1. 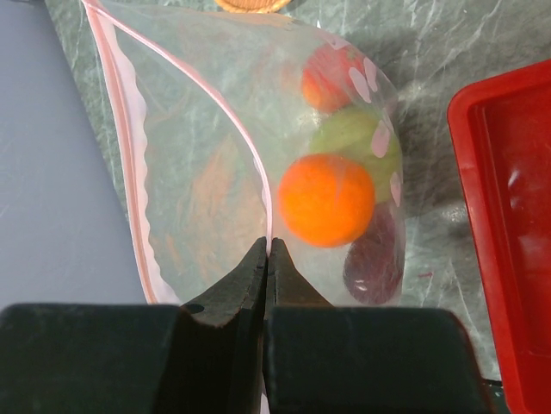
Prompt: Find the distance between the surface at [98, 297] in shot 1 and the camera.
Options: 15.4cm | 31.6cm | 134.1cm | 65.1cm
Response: 65.1cm

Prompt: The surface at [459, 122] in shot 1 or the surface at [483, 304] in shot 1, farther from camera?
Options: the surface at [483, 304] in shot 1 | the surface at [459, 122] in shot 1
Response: the surface at [483, 304] in shot 1

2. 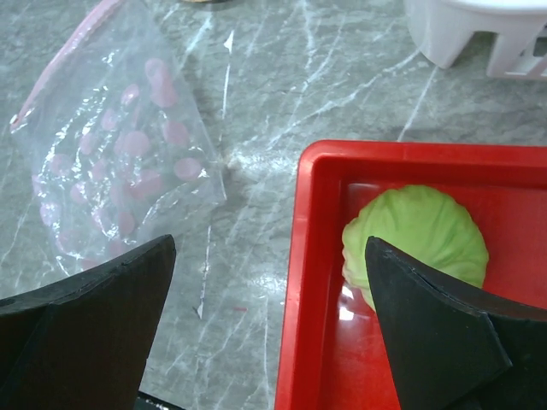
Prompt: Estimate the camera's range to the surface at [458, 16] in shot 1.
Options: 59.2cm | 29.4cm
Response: 29.4cm

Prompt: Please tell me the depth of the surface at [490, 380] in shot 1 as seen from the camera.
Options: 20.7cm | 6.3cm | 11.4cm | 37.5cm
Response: 37.5cm

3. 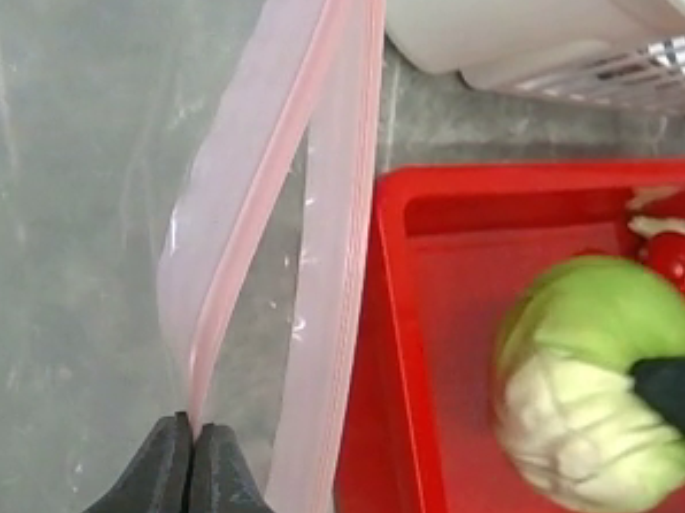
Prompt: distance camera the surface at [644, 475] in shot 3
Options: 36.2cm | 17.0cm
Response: 36.2cm

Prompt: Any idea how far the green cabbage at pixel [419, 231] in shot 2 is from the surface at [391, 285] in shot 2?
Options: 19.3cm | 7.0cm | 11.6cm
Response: 11.6cm

